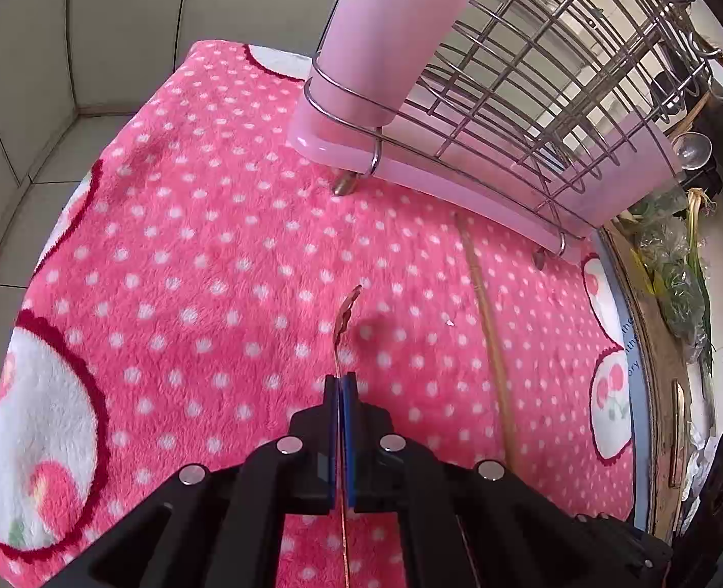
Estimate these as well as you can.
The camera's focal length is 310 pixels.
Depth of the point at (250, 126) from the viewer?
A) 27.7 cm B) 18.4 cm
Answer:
B) 18.4 cm
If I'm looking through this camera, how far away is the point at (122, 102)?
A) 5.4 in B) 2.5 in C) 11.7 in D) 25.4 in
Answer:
D) 25.4 in
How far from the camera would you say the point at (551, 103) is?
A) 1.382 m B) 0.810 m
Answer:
B) 0.810 m
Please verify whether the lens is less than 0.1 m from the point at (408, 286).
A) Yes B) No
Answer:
B) No
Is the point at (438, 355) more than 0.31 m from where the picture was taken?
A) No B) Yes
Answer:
A) No
